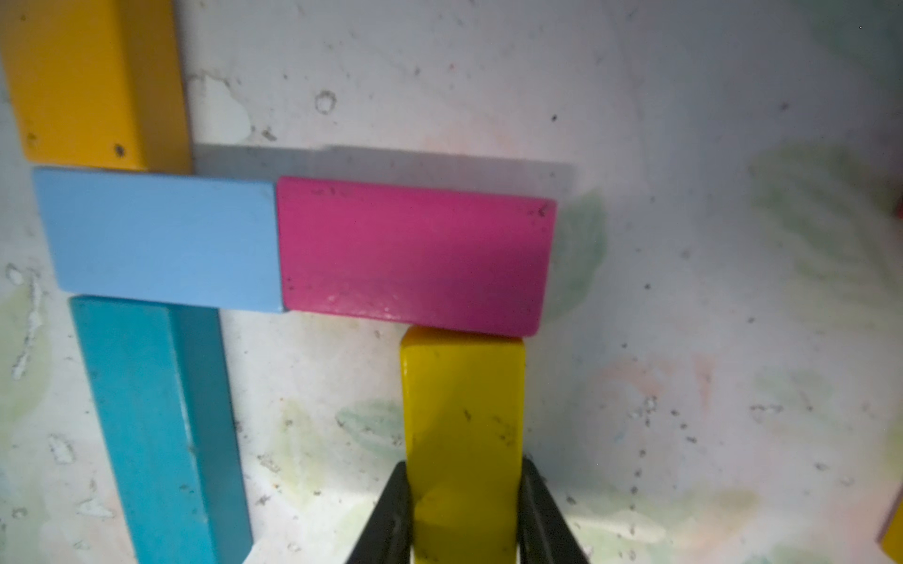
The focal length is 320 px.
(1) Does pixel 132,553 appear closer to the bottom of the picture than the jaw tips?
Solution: Yes.
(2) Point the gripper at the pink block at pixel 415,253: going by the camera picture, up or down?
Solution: Should be up.
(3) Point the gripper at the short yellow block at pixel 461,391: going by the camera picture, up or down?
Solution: Should be up.
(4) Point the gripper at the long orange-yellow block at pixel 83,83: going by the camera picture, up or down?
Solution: Should be up.
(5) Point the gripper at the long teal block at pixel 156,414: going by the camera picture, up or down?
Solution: Should be up.
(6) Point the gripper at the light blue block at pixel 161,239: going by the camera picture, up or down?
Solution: Should be up.
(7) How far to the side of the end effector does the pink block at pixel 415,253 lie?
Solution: Best guess: 0.01 m to the left.
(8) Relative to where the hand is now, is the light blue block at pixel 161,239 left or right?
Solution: The light blue block at pixel 161,239? left.
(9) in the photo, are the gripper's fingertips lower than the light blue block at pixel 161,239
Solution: Yes.
